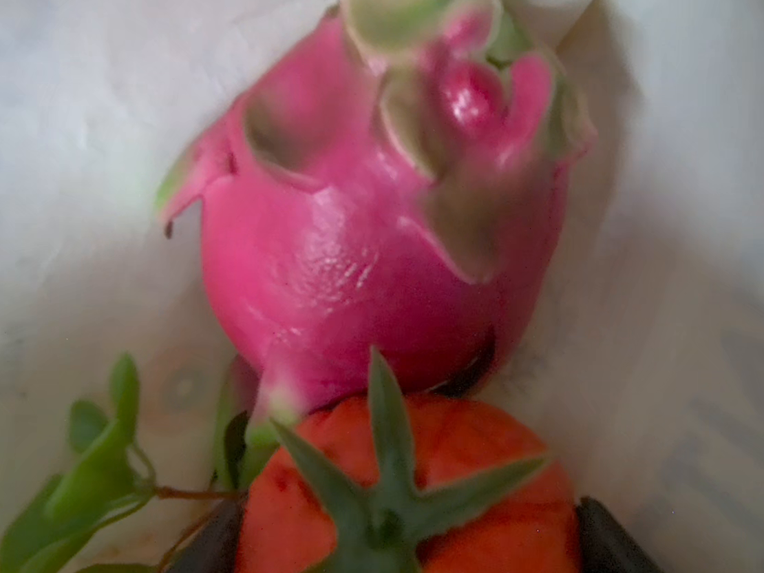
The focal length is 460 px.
Input: Reading the photo as a north-up map, which of the dragon fruit @ 379,236 or the tomato @ 418,565 would you reach first when walking in from its northern edge?
Output: the dragon fruit
Input: Ranking the objects by how close they appear to the image's bottom edge, closest first, does the tomato @ 418,565 rank above the dragon fruit @ 379,236?
Output: yes
